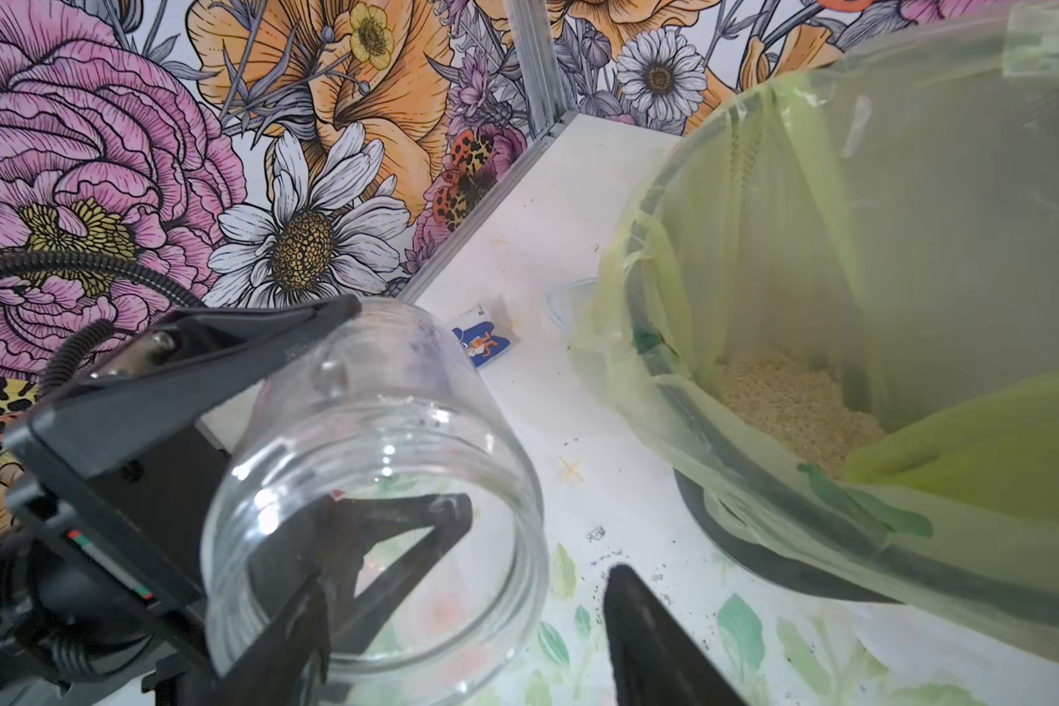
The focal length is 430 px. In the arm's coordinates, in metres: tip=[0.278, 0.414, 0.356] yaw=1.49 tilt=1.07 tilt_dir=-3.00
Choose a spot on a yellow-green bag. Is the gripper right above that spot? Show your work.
Yellow-green bag: pixel (865, 228)
Where the gripper would land: (516, 594)
Gap right in the image ~ 0.180 m
Gap up in the image ~ 0.172 m
Image right, in the arm's axes = (cos(yaw), sin(yaw)) = (cos(1.49), sin(1.49)) = (0.081, 0.997)
Image up, in the arm's axes = (-sin(yaw), cos(yaw)) = (-0.997, 0.081)
Move = gap right * image right + gap up * image up = 0.180 * (0.081, 0.997) + 0.172 * (-0.997, 0.081) = (-0.157, 0.193) m
New position = tip + move = (0.278, 0.414) + (-0.157, 0.193) = (0.121, 0.607) m
Distance to move = sqrt((-0.157)**2 + 0.193**2) = 0.249 m
Lined up (within 0.02 m)? 0.249 >= 0.02, so no
